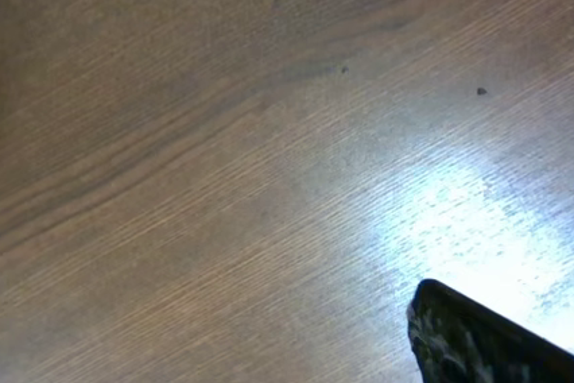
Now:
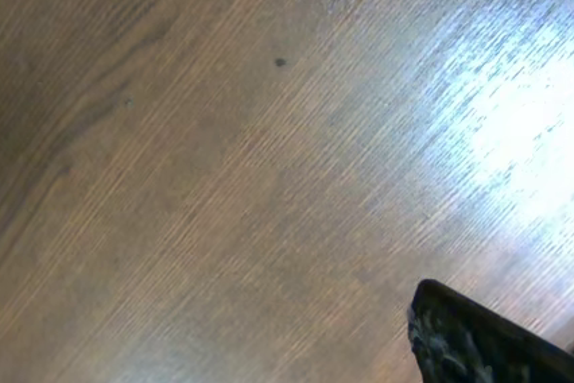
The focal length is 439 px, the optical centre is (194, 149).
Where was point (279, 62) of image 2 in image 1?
[480, 91]
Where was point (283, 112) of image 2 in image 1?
[466, 134]
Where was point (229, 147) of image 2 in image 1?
[411, 147]
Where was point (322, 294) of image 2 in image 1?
hidden
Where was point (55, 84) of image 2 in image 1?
[290, 27]
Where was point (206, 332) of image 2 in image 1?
[313, 315]
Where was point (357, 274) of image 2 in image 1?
hidden
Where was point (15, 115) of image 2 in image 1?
[239, 39]
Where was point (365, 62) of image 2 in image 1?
[544, 120]
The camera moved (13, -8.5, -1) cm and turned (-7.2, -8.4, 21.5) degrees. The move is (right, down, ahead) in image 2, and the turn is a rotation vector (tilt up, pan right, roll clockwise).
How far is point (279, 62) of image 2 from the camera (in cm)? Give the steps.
In image 1: (480, 91)
Lens distortion: small
Without the rotation = (480, 91) rotated by (7.2, 8.4, -21.5) degrees = (535, -107)
Disparity in x = 535 - 279 = 256 px
Pixels from centre = 535 - 194 = 341 px
Depth = (focal length · move right - pixels from centre · move ahead) / disparity = (439 · 13 - 341 · (-1)) / 256 = (5707 - (-341)) / 256 = 6048 / 256 = 23.6 cm
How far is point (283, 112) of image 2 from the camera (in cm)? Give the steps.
In image 1: (466, 134)
Lens distortion: small
Without the rotation = (466, 134) rotated by (7.2, 8.4, -21.5) degrees = (533, -52)
Disparity in x = 533 - 283 = 250 px
Pixels from centre = 533 - 194 = 339 px
Depth = (focal length · move right - pixels from centre · move ahead) / disparity = (439 · 13 - 339 · (-1)) / 250 = (5707 - (-339)) / 250 = 6046 / 250 = 24.2 cm
